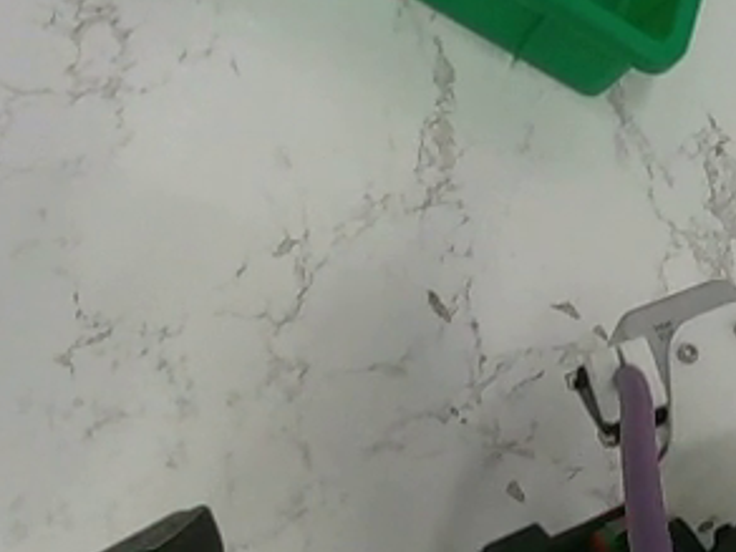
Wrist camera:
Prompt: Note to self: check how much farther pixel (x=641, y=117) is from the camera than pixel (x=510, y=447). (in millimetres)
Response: 84

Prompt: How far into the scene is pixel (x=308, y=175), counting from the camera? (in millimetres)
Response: 441

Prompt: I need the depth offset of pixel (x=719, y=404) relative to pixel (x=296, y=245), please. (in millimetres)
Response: -183

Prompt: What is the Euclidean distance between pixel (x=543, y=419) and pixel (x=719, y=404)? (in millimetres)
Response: 190

